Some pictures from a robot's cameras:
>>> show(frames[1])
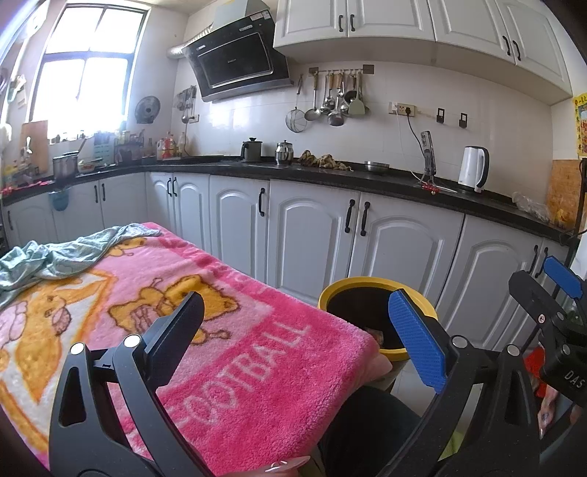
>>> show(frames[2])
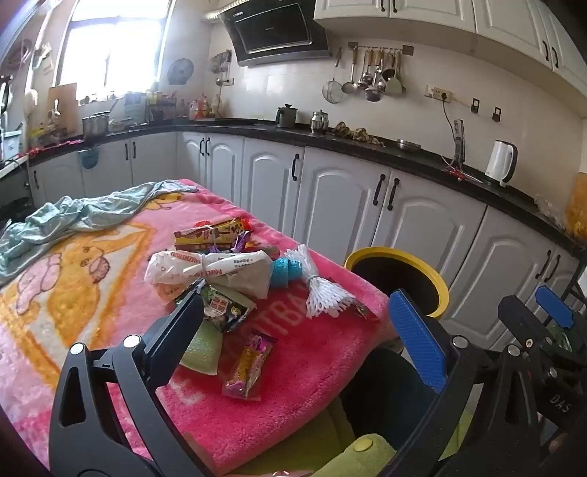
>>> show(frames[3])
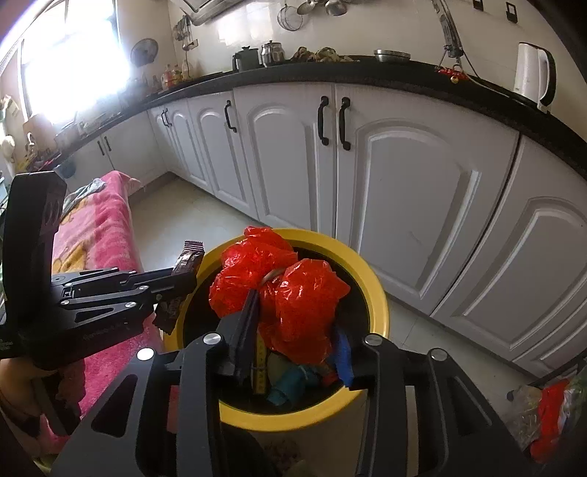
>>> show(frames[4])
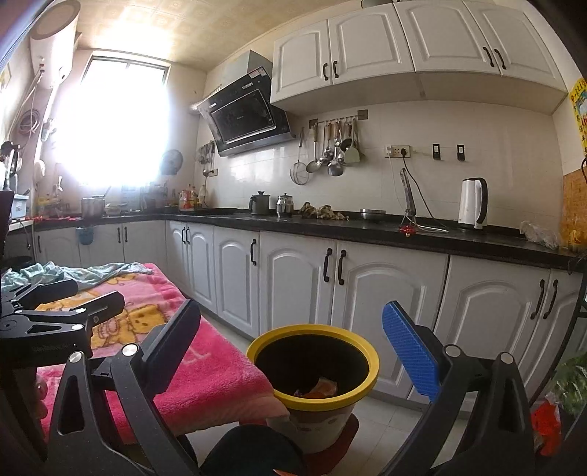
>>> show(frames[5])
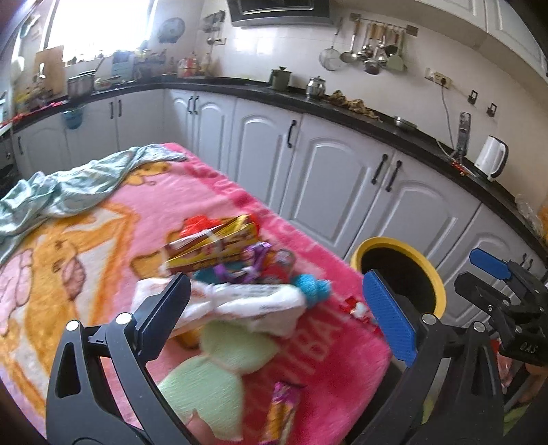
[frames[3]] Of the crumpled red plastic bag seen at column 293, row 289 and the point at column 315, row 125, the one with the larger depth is the point at column 315, row 125.
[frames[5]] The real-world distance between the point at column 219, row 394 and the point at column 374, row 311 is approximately six inches.
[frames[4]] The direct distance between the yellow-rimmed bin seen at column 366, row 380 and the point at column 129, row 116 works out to one hundred twelve inches.
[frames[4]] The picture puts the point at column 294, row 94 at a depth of forty-four inches.
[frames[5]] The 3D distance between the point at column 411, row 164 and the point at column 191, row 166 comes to twenty-eight inches.
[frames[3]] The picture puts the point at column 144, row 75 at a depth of fifty-three inches.
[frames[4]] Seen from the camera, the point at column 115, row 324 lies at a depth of fourteen inches.
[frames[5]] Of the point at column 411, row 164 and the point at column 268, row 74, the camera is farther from the point at column 268, row 74.
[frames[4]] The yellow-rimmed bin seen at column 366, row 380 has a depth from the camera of thirteen inches.
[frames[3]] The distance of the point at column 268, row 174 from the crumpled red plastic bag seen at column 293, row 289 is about twenty-eight inches.
